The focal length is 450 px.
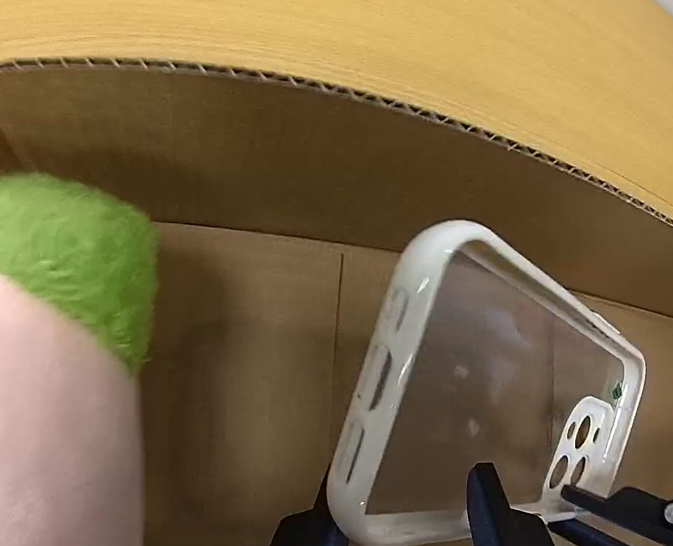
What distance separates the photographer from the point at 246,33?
0.635 ft

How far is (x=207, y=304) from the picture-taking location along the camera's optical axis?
145 millimetres

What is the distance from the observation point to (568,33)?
0.281m

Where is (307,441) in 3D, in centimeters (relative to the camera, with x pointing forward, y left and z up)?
(13.9, 1.1, -5.4)

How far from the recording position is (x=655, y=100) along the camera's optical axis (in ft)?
0.976

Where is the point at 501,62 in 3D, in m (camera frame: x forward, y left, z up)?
(0.238, -0.091, 0.131)

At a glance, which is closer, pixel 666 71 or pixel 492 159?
pixel 492 159

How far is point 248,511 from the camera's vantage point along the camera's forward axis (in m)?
0.127

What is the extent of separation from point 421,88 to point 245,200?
0.401 feet

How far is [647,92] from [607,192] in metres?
0.303

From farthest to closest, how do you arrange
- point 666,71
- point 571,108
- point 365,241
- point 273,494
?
point 666,71 > point 571,108 > point 365,241 > point 273,494

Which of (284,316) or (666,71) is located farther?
(666,71)

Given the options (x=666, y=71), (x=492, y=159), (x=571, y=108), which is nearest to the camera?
(x=492, y=159)

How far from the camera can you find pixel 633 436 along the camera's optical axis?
17.8 centimetres

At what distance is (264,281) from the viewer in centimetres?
15.2

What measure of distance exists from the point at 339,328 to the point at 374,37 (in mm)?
156

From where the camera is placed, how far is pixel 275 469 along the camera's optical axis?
0.134 m

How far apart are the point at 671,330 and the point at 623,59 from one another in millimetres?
244

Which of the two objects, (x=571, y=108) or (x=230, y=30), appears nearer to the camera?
(x=230, y=30)

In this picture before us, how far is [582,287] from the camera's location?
180 millimetres

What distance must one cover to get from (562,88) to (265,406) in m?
0.258

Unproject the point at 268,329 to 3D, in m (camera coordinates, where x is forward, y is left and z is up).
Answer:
(0.147, 0.023, -0.018)
